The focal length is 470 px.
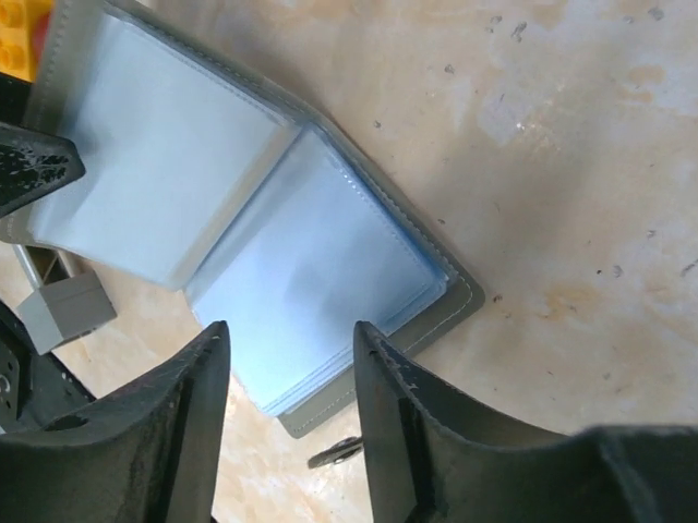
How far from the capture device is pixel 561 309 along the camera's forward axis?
13.9 centimetres

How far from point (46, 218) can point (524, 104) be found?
0.158m

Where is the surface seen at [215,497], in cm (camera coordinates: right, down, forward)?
(-7.2, 12.7, 24.6)

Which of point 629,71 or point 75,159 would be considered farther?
point 75,159

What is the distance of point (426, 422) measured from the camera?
2.90 inches

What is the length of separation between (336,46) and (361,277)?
7.4 cm

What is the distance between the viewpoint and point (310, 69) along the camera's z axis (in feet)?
0.506

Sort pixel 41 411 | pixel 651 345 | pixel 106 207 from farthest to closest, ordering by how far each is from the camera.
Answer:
pixel 41 411
pixel 106 207
pixel 651 345

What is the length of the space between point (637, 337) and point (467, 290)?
45mm

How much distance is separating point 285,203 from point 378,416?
0.283 feet

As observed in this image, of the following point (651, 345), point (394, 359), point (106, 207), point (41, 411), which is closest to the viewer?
point (394, 359)

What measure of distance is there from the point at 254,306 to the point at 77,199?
0.242 ft

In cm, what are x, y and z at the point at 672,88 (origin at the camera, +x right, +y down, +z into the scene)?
(7.4, -4.0, 11.5)

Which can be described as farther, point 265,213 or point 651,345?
point 265,213

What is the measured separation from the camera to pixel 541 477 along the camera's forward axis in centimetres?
4.3

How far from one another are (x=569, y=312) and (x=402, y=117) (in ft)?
0.243

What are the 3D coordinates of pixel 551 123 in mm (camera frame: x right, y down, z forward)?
(52, -36, 127)

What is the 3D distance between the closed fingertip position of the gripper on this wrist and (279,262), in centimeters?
3.2

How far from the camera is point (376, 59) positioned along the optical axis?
0.471 ft

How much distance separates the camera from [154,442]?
0.218 feet

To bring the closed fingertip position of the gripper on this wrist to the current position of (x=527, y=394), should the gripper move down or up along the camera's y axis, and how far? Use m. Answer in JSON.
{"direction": "down", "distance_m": 0.020}

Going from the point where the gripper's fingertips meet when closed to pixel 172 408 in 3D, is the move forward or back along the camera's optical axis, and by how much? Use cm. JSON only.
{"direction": "back", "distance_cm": 6.9}

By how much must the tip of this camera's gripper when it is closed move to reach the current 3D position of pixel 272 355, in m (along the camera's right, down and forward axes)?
(-0.012, 0.015, 0.033)

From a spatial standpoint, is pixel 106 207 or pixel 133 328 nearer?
pixel 106 207

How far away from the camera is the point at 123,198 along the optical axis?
15.8 centimetres

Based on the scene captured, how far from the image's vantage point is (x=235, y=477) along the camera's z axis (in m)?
0.233

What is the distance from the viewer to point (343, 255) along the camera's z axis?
158 millimetres
